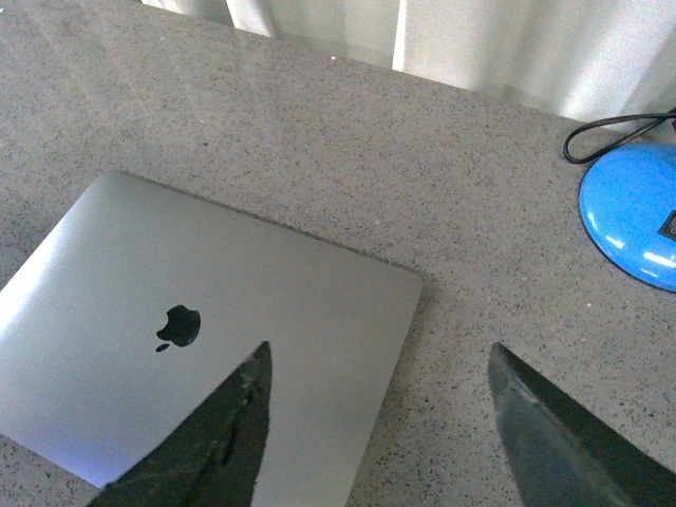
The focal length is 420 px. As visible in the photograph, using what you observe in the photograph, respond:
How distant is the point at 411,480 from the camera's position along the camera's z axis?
0.27 m

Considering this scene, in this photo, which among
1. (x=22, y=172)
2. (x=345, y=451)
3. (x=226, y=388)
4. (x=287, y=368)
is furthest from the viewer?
(x=22, y=172)

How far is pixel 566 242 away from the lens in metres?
0.34

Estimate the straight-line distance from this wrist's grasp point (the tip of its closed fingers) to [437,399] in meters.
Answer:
0.21

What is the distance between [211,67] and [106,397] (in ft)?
1.16

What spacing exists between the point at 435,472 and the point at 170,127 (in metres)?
0.39

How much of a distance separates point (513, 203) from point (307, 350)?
0.698 feet

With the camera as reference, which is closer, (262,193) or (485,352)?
(485,352)

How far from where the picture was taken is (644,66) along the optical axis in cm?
32.2

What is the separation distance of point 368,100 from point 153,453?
1.344 feet

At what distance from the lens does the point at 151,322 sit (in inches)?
12.44

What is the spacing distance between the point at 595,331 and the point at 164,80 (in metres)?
0.48

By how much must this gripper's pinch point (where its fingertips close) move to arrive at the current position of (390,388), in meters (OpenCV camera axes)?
(0.028, 0.068, 0.194)

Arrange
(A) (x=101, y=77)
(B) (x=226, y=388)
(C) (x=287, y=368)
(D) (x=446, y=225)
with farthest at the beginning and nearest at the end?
(A) (x=101, y=77) > (D) (x=446, y=225) > (C) (x=287, y=368) > (B) (x=226, y=388)

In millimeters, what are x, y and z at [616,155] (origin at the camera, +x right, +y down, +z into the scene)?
(237, -88, 355)

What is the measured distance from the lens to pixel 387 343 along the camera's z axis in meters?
0.30

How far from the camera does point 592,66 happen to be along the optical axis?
35.2 cm

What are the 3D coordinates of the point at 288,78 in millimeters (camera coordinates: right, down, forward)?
(-53, -191, 444)

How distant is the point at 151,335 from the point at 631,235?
1.210ft

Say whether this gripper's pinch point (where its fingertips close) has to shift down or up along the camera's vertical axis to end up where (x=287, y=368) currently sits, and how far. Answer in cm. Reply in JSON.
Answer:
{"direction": "down", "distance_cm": 5.4}

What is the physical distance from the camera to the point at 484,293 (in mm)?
322

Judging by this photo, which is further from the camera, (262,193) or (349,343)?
(262,193)

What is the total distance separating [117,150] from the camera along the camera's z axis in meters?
0.41

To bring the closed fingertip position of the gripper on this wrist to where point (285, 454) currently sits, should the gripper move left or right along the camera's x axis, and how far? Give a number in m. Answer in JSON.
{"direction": "left", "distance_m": 0.042}

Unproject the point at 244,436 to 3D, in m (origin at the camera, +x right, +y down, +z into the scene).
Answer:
(-0.017, 0.032, 0.076)

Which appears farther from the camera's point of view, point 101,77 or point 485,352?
point 101,77

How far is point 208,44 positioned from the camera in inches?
18.88
